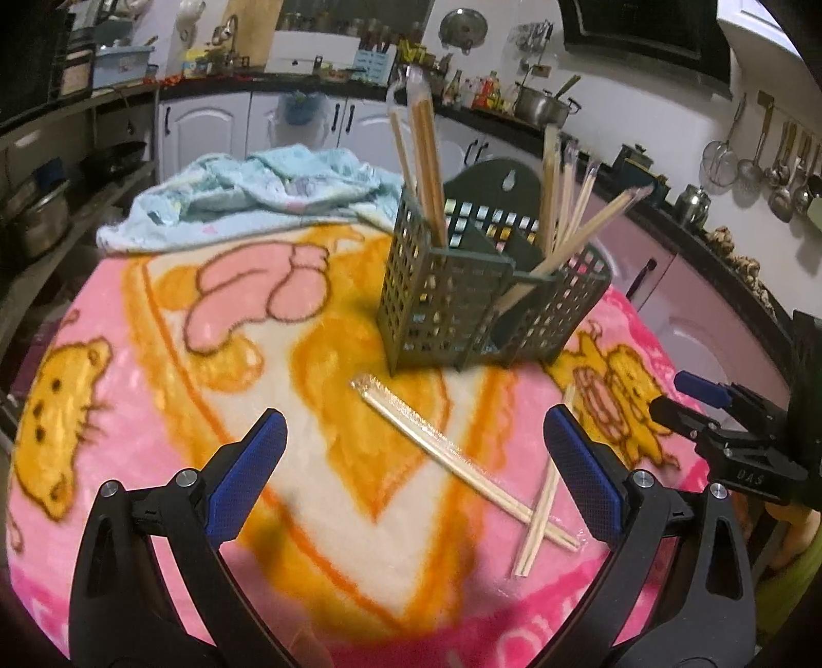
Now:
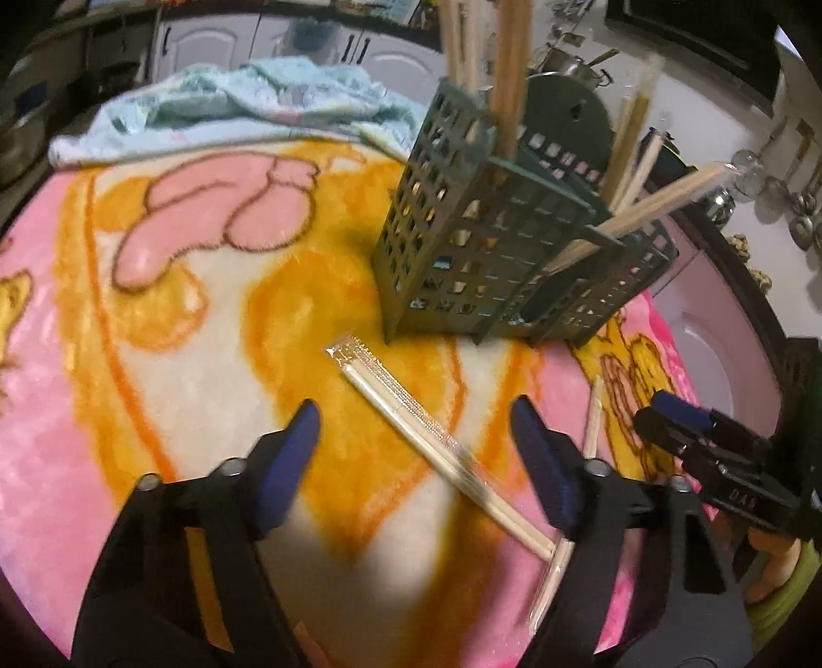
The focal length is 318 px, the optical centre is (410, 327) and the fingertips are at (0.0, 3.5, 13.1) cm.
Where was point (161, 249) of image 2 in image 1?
[220, 324]
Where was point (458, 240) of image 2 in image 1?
[426, 300]
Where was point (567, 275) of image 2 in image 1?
[516, 310]
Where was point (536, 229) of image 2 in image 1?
[477, 284]
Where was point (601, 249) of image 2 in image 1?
[537, 287]
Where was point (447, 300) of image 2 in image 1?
[429, 341]
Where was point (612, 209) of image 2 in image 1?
[547, 251]
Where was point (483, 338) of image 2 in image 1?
[462, 366]
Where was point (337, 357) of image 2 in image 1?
[358, 387]
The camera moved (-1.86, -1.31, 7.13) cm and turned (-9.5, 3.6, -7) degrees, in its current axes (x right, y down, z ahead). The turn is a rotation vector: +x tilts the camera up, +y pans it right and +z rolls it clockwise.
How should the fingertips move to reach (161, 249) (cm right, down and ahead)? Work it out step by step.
In image 1: (220, 324)
Lens distortion: too large to triangulate
Depth by eye ~ 14.0 cm
Right of the camera ~ -14.7 cm
Down from the camera ~ -4.5 cm
Offset = (right, down, depth) - fingertips = (-14.7, -4.5, 14.0) - (0.0, 3.5, 13.1) = (-14.7, -8.0, 0.9) cm
Between the fingers? no
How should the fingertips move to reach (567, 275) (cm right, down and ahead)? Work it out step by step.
In image 1: (516, 310)
Lens distortion: too large to triangulate
Depth by eye ~ 16.7 cm
Right of the camera ~ 9.1 cm
Down from the camera ~ -3.0 cm
Offset = (right, down, depth) - fingertips = (9.1, -3.0, 16.7) - (0.0, 3.5, 13.1) = (9.1, -6.5, 3.6) cm
Between the fingers? no
